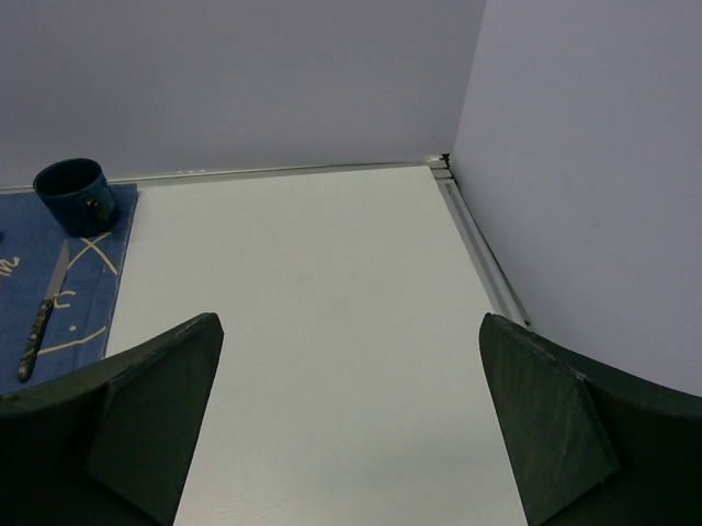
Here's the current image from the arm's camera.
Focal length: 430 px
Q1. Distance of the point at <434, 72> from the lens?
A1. 68.8 cm.

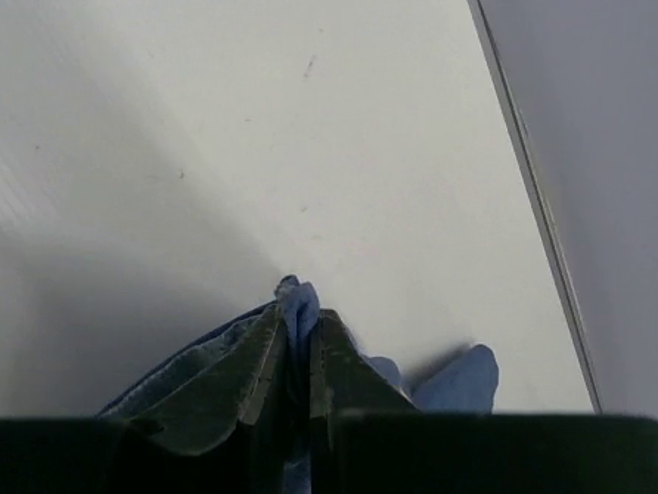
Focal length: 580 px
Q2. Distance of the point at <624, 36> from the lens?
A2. 45.9 cm.

